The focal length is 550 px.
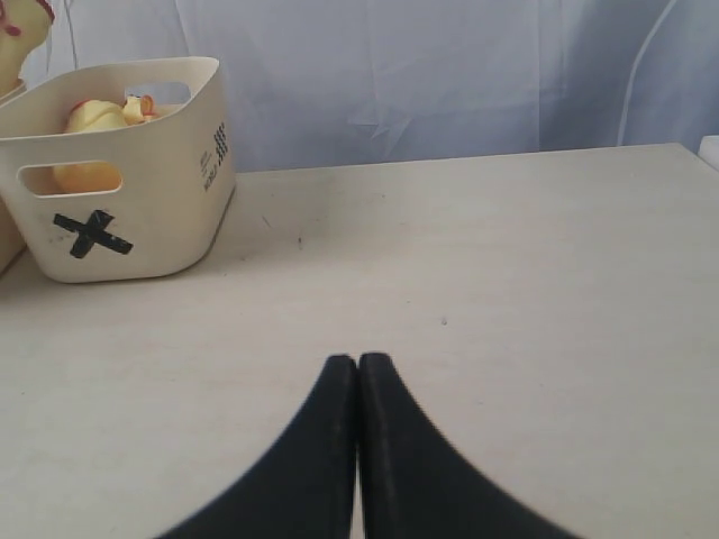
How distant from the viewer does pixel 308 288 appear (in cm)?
49.9

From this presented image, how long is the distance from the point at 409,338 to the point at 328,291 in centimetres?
9.5

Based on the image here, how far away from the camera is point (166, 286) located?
51.7 centimetres

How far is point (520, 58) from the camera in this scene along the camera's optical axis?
29.73 inches

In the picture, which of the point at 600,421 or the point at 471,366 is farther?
the point at 471,366

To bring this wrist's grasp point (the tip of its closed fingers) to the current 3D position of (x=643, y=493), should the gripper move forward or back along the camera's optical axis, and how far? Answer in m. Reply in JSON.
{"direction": "forward", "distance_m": 0.190}

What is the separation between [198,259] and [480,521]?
0.510 meters

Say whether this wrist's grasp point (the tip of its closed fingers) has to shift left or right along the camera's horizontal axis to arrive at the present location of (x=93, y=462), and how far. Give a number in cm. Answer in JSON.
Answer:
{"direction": "left", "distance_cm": 16.7}

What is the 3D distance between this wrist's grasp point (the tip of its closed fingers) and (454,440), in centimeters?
25.4

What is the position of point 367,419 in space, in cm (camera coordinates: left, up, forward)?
(-0.2, -2.8, 9.0)

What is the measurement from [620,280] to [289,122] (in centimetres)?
52.7

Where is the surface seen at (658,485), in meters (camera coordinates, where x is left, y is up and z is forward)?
(-0.169, -0.135, 0.314)

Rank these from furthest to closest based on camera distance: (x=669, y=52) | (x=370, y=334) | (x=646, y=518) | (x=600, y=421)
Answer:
1. (x=669, y=52)
2. (x=370, y=334)
3. (x=600, y=421)
4. (x=646, y=518)

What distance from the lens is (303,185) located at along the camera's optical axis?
0.681 meters

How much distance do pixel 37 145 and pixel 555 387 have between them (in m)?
0.423

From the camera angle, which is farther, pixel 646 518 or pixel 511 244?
pixel 511 244

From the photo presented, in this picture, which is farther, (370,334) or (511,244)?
(511,244)

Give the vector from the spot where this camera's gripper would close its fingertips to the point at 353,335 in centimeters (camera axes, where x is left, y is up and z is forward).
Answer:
(0.3, -4.0, 32.0)

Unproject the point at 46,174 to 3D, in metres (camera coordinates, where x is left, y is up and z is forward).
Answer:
(0.259, 0.059, 0.467)

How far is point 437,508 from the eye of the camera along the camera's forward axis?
0.209 ft

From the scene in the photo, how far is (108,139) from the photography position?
0.432 meters

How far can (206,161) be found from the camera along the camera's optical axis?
54.2cm

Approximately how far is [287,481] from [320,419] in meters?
0.017

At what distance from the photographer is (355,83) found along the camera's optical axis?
0.788m

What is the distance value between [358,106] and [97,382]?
0.532m

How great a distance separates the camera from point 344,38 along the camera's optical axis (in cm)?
75.3

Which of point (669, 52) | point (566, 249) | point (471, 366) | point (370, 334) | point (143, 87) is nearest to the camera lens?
point (471, 366)
